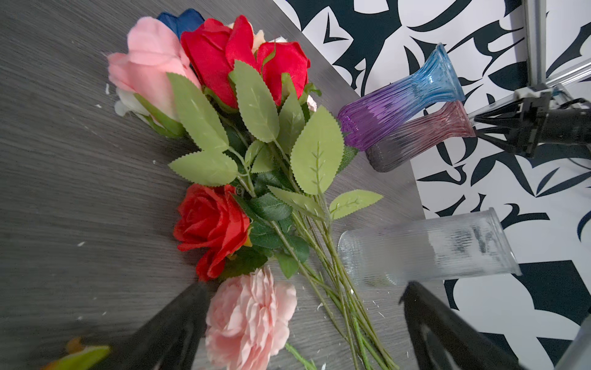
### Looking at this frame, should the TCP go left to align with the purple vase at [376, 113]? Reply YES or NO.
NO

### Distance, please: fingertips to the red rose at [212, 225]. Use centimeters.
Around 9.1 cm to the red rose at [212, 225].

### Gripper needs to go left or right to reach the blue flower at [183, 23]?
Going by the photo, left.

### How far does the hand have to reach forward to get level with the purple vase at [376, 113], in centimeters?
35.9 cm forward.

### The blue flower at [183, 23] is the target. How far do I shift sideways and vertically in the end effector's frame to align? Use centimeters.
The sideways and vertical offset from the gripper's axis to the blue flower at [183, 23] is 8.8 cm to the left and 11.4 cm up.

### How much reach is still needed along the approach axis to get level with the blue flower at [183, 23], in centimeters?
Estimated 12.7 cm.

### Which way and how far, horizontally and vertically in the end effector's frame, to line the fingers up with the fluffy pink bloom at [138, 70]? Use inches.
Move 3.6 in to the left and 3.4 in up.

